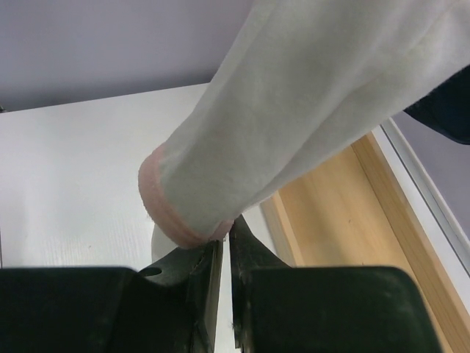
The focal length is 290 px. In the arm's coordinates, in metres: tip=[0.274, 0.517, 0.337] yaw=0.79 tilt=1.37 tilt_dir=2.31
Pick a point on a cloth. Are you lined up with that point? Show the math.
Cloth: at (313, 73)
Spot straight below the gripper: (226, 216)
Gap right in the picture ~ 0.020 m
Gap up in the picture ~ 0.031 m
Picture right, in the arm's axes = (cos(yaw), sin(yaw)) = (cos(0.79), sin(0.79)) = (0.704, 0.710)
Picture up, in the arm's axes = (-sin(yaw), cos(yaw)) = (-0.710, 0.704)
Move = gap right * picture right + gap up * picture up = 0.020 * (0.704, 0.710) + 0.031 * (-0.710, 0.704) = (-0.008, 0.036) m
Goal = tip + move = (0.274, 0.517) + (-0.008, 0.036) = (0.266, 0.553) m
Length of the move = sqrt((-0.008)**2 + 0.036**2) = 0.037 m
Lined up (within 0.02 m)? 0.037 >= 0.02, so no
